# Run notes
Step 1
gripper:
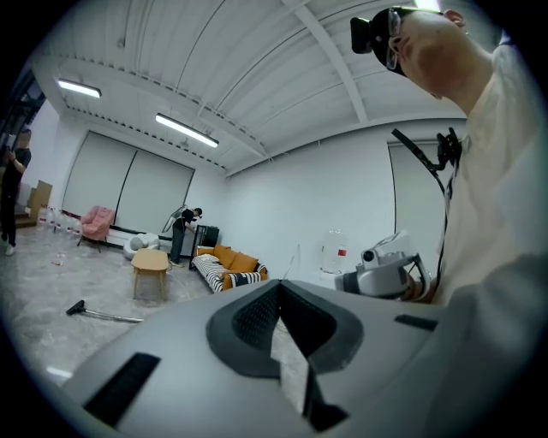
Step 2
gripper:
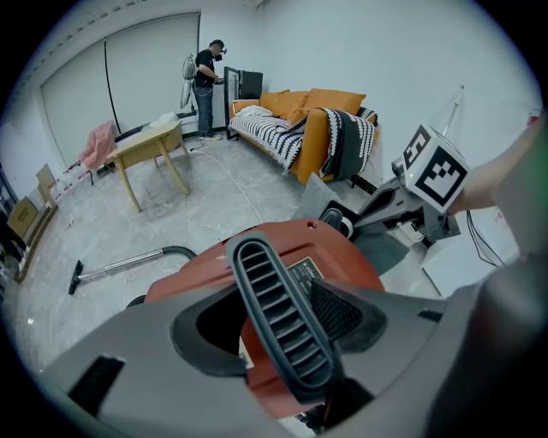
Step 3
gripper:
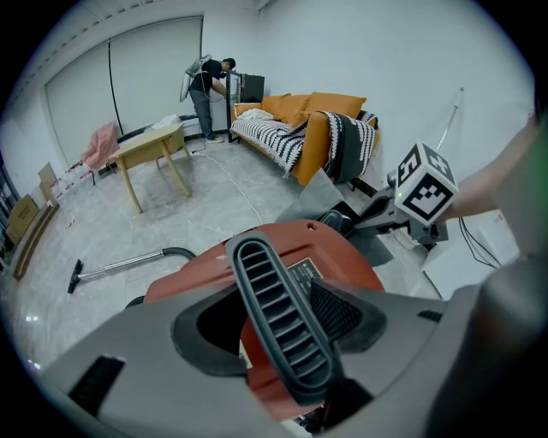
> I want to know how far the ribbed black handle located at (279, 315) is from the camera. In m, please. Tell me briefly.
0.06 metres or so.
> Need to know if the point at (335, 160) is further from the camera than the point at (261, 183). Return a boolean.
false
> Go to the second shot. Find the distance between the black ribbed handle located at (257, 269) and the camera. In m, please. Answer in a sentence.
It's roughly 0.08 metres from the lens.
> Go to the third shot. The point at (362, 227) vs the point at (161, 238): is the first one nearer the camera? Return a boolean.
true
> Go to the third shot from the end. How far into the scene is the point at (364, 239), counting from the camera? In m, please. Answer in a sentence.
That's 1.24 metres.
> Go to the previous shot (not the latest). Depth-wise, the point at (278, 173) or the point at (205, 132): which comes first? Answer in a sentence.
The point at (278, 173) is nearer.
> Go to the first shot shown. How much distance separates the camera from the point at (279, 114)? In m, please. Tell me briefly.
1.68 metres, roughly.
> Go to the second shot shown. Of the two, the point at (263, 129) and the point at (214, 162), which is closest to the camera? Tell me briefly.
The point at (263, 129), I think.
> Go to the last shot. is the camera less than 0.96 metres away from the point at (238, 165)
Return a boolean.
false
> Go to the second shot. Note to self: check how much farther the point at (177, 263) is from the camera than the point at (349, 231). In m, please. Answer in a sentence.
The point at (177, 263) sits 0.29 metres further back.
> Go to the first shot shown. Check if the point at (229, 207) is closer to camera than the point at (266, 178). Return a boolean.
false
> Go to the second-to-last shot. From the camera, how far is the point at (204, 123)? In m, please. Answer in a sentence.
I'd estimate 1.62 metres.
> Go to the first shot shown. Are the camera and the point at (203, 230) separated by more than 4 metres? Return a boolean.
false
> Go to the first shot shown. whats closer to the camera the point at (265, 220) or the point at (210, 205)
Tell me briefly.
Looks like the point at (265, 220).
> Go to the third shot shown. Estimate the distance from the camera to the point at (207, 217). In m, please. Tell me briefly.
0.73 metres.
